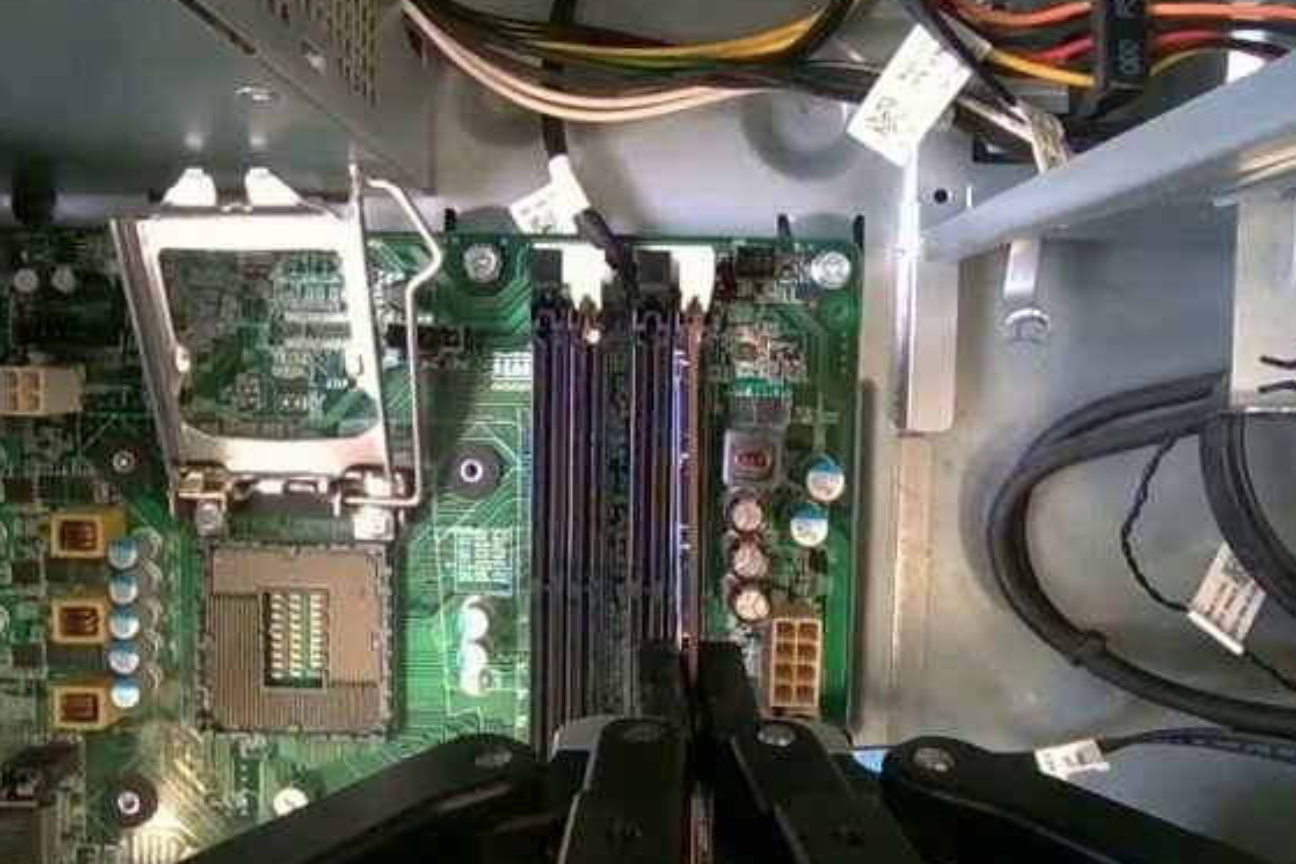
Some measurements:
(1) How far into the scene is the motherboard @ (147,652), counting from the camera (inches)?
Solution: 7.6
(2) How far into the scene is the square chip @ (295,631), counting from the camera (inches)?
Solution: 7.6
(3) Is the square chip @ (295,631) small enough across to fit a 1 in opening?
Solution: No.
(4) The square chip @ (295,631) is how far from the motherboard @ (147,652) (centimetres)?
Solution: 3.2
